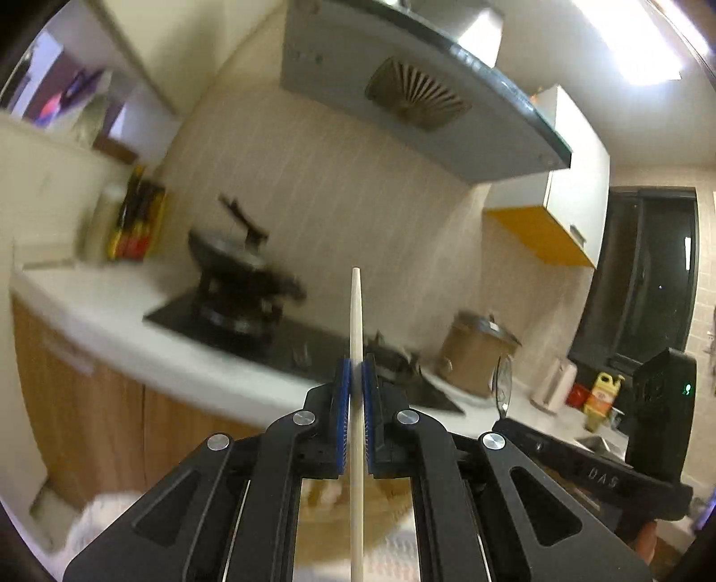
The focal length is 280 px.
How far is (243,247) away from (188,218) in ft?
1.461

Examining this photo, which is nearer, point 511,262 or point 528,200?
point 528,200

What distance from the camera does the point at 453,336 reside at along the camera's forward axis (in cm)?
87.4

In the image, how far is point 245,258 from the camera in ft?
1.599

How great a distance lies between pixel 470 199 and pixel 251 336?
0.985 m

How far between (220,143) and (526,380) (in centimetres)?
164.1

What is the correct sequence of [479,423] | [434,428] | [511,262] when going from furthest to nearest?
[511,262]
[479,423]
[434,428]

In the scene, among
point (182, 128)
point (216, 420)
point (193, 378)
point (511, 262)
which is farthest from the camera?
point (511, 262)

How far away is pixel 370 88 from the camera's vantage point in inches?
27.70

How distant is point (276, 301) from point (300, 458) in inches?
24.77

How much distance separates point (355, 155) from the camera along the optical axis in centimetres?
88.8

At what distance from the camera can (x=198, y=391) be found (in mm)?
329

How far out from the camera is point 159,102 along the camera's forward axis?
0.532 meters

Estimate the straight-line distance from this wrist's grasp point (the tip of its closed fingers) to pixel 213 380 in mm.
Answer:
299

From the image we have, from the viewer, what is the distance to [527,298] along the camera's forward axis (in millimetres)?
1224

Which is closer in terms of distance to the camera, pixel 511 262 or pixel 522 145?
pixel 522 145

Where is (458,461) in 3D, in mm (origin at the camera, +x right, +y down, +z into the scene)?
(29, 48, 66)

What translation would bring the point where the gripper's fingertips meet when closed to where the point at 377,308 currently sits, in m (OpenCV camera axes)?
(0.075, 0.010, 0.887)

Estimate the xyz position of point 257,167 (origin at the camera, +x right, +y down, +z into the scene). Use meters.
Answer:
(-0.338, -0.434, 0.809)

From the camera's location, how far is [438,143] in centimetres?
86.6

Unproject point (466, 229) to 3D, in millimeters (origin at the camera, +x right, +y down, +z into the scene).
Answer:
(449, -278, 1056)

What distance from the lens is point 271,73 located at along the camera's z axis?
0.737m

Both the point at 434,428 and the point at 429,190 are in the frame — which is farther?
the point at 429,190

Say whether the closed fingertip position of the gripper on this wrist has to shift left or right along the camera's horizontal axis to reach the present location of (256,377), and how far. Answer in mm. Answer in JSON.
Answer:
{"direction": "left", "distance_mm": 161}

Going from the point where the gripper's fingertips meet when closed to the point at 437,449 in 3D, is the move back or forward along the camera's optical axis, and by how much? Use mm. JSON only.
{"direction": "back", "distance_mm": 64}

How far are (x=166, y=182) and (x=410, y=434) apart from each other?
1.034 meters

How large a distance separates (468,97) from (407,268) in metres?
0.641
